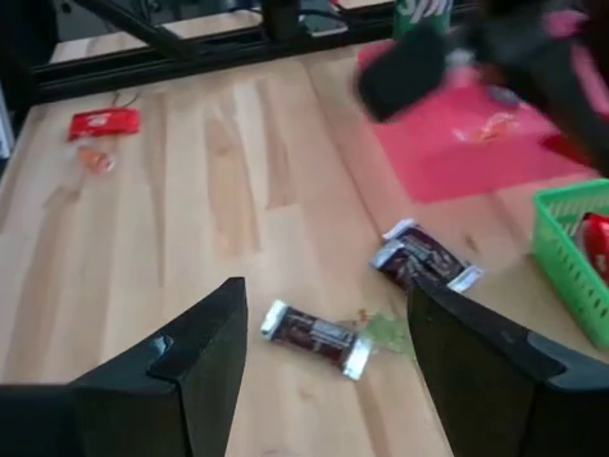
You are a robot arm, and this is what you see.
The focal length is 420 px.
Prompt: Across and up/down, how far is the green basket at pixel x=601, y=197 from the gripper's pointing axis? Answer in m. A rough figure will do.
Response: 0.22 metres right, 0.03 metres down

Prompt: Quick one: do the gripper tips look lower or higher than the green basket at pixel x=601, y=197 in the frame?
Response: lower

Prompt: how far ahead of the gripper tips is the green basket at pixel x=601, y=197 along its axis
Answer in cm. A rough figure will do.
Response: around 20 centimetres

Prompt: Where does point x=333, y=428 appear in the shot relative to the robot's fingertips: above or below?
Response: below

